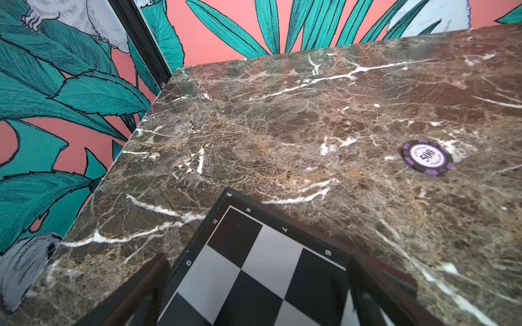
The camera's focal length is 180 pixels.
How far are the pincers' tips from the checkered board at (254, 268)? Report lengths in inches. 1.3
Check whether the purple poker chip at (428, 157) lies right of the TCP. yes
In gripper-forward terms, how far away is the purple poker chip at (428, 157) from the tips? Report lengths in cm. 9.6
